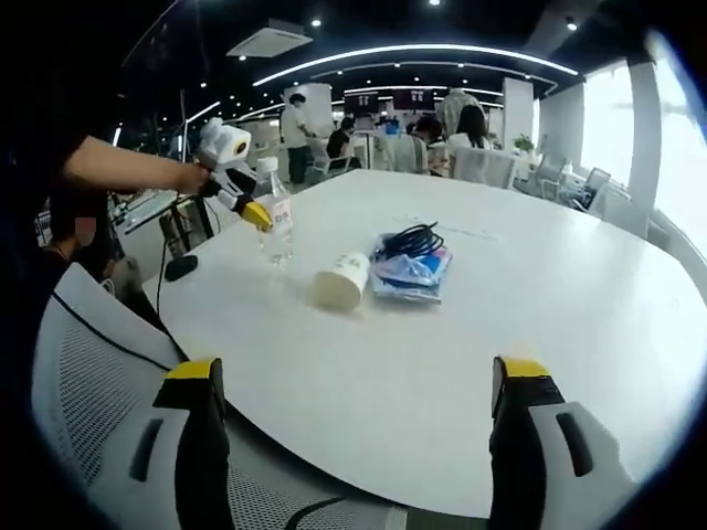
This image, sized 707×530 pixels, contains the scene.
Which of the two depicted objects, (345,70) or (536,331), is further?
(345,70)

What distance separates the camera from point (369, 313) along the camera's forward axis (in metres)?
0.335

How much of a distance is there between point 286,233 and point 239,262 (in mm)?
203

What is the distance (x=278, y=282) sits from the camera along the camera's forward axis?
0.409 meters

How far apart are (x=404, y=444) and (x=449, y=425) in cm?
5.0

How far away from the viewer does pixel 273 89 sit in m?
4.571

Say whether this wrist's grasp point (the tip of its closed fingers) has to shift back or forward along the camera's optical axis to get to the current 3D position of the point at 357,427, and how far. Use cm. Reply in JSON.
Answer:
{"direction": "forward", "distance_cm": 6.3}

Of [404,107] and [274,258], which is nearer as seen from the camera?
[274,258]

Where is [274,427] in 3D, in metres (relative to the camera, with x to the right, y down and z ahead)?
(-0.086, 0.177, 0.188)

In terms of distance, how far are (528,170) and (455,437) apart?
10.194 ft

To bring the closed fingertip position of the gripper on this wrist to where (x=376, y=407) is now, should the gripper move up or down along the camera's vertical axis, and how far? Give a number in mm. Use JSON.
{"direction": "down", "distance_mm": 101}

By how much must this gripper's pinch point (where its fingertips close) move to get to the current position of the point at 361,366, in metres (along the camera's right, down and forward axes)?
(-0.005, 0.072, 0.131)

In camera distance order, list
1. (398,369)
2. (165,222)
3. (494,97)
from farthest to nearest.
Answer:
(494,97), (165,222), (398,369)

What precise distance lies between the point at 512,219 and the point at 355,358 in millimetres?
655

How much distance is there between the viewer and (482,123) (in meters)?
1.318

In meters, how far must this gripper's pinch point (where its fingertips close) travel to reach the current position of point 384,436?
0.131

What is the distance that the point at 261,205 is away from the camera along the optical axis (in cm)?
31.7

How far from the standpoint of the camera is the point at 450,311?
32.3 centimetres

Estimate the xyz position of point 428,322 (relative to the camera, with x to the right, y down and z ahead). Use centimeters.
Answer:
(10.1, 8.9, 31.0)

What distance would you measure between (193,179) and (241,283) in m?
0.215

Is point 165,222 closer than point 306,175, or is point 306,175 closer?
point 165,222

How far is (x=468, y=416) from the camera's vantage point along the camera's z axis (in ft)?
0.604

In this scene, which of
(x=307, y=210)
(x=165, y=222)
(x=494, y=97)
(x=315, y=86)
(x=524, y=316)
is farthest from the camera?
(x=315, y=86)

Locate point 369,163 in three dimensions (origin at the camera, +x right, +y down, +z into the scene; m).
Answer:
(0.222, -1.598, 3.652)

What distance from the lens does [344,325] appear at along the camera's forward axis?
1.042ft

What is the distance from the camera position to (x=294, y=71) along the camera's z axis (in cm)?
387.8

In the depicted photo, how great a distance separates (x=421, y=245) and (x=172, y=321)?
47.9cm
